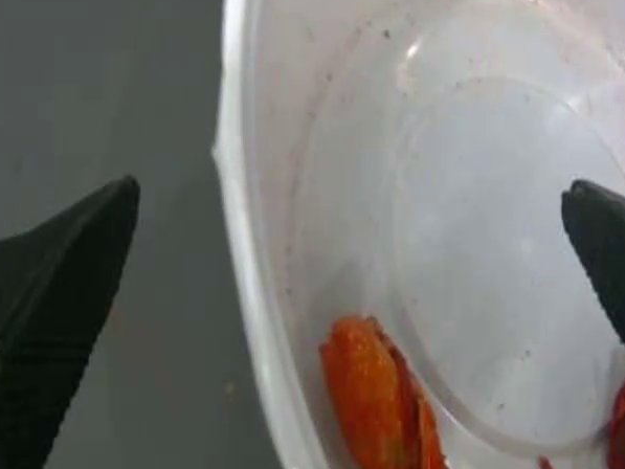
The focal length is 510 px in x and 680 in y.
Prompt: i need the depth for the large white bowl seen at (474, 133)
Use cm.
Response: The camera is 20.4 centimetres from the large white bowl seen at (474, 133).

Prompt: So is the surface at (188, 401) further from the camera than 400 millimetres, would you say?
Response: nope

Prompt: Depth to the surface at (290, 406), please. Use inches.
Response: It's 3.3 inches away.

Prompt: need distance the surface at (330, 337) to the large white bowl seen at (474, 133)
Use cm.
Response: About 9.1 centimetres, straight-line.

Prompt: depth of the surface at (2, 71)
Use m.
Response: 0.181 metres.

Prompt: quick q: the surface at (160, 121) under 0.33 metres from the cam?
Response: yep

